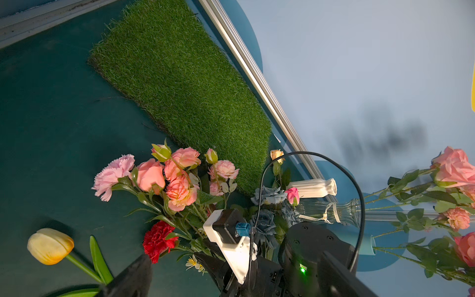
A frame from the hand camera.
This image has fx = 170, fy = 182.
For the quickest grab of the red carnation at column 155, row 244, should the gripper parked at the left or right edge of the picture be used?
Left.

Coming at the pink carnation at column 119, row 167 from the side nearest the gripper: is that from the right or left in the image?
Right.

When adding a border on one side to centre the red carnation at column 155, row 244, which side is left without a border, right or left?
Right.

